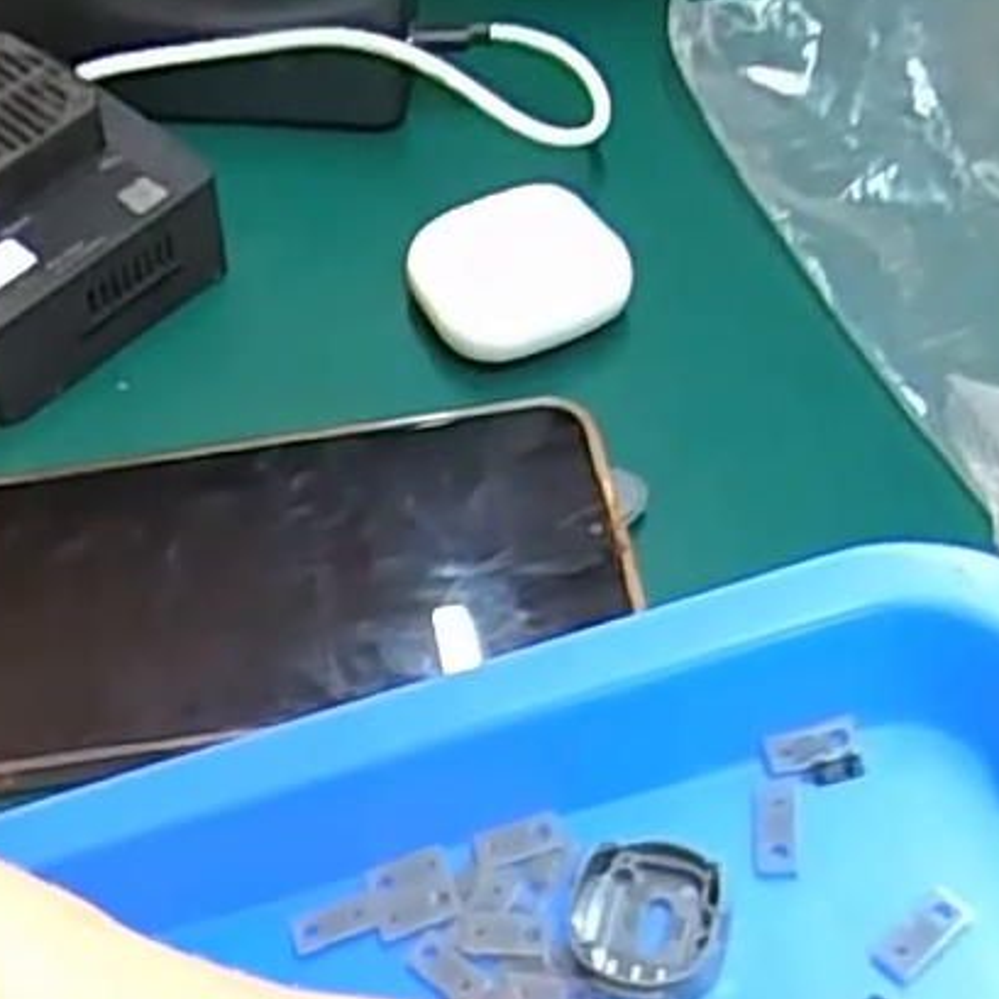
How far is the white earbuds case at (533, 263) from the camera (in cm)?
37.6
